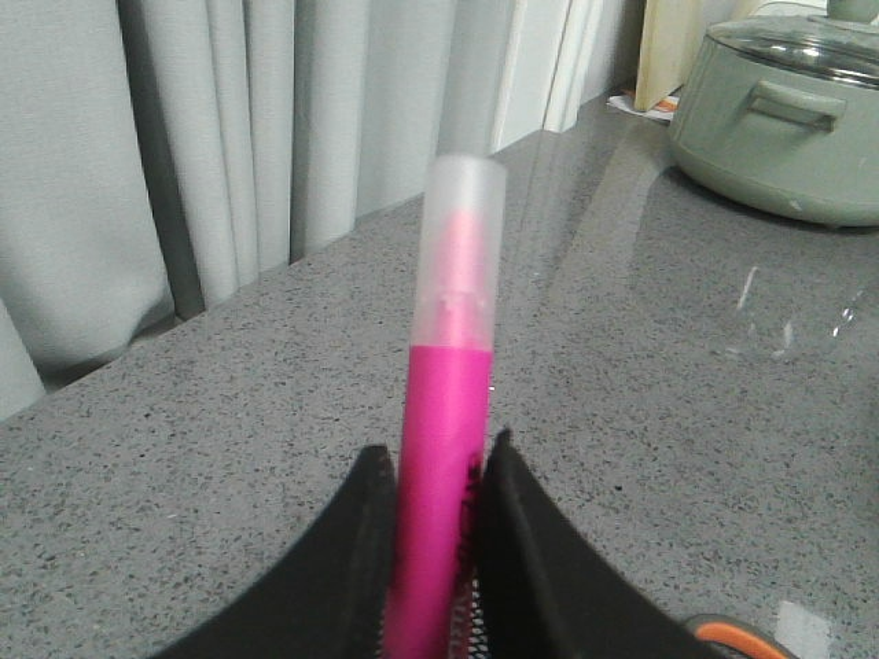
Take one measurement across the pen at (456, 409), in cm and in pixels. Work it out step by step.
Physical span: about 1.4 cm
Opposite edges: (405, 405), (487, 412)
Apparent span = sqrt((487 - 405)^2 + (412 - 405)^2) = 82 px
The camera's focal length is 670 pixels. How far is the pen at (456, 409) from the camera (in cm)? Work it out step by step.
Distance from the camera = focal length * physical span / apparent span = 670 * 1.4 / 82 = 11.4 cm
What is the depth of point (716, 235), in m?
0.58
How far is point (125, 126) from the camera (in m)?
0.35
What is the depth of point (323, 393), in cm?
35.4
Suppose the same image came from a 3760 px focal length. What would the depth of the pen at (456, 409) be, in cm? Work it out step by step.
Distance from the camera = focal length * physical span / apparent span = 3760 * 1.4 / 82 = 64.2 cm
